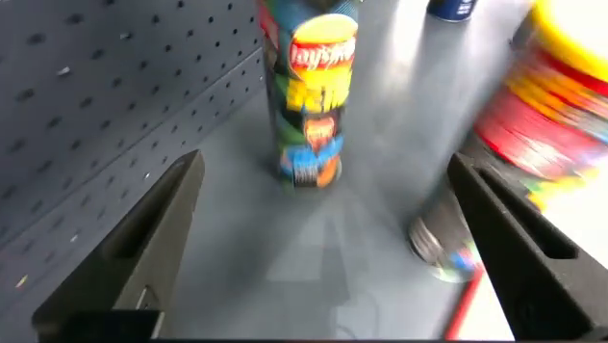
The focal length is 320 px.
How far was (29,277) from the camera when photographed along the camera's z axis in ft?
0.88

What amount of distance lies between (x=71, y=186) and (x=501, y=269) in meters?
0.31

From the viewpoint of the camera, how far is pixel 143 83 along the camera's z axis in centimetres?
28.0

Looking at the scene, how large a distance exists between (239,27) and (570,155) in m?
0.31

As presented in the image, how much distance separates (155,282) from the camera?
0.08m

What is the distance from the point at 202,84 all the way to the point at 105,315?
0.979ft

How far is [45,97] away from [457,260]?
12.82 inches

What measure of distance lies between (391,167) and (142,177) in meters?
0.25

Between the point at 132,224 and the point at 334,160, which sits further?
the point at 334,160

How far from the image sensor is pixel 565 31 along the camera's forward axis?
0.10 meters

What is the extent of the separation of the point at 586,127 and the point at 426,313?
0.17 meters

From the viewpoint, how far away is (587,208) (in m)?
0.29

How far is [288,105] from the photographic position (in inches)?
8.51

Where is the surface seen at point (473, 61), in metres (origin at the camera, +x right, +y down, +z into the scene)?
(0.222, -0.144, 0.407)

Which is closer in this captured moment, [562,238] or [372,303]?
[562,238]

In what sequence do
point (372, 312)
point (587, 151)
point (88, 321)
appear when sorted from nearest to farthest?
point (88, 321)
point (587, 151)
point (372, 312)

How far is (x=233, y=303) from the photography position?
0.816 ft

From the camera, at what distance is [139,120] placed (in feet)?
0.95

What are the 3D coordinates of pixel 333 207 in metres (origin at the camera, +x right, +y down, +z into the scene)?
(0.028, 0.035, 0.293)

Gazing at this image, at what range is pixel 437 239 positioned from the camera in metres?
0.23

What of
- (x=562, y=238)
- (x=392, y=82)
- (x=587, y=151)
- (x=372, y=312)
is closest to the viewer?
(x=562, y=238)

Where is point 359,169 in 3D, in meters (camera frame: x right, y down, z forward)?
(0.056, -0.002, 0.316)

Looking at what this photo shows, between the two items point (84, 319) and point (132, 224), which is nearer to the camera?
point (84, 319)
